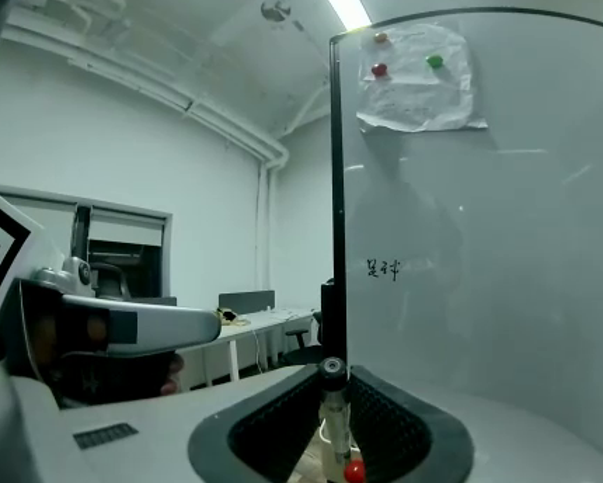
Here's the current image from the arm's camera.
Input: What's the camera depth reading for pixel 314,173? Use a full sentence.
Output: The camera sees pixel 314,173 at a depth of 266.5 cm.
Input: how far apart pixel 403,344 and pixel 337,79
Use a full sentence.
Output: Pixel 337,79 lies at a distance from pixel 403,344 of about 49.8 cm.
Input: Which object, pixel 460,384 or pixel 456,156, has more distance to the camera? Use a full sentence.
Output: Measured from the camera, the farther of pixel 460,384 and pixel 456,156 is pixel 456,156.
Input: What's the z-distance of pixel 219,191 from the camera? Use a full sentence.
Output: In this image, the depth of pixel 219,191 is roughly 242.3 cm.
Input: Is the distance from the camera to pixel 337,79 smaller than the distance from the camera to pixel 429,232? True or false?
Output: false
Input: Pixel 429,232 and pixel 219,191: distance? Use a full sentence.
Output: From pixel 429,232 to pixel 219,191 it is 250.3 cm.
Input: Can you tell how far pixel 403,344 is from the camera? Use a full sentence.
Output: The photo places pixel 403,344 at a depth of 25.4 cm.
